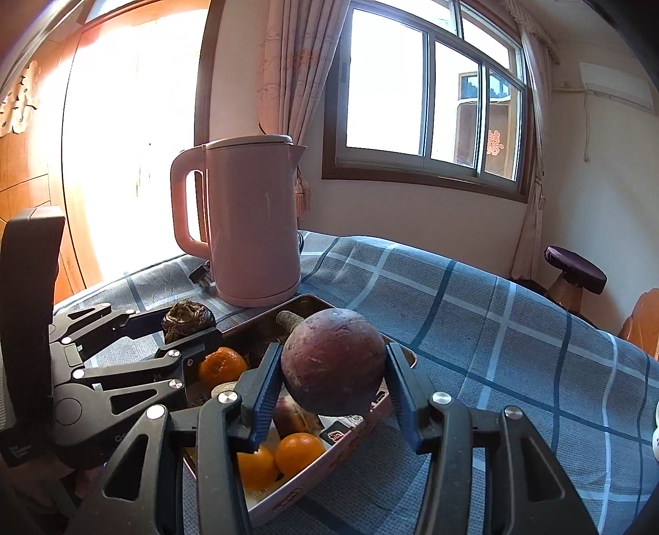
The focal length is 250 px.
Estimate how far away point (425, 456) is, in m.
0.16
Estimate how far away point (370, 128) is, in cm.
110.9
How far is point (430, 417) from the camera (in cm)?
6.9
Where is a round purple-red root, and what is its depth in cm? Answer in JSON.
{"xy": [334, 362], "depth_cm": 9.0}
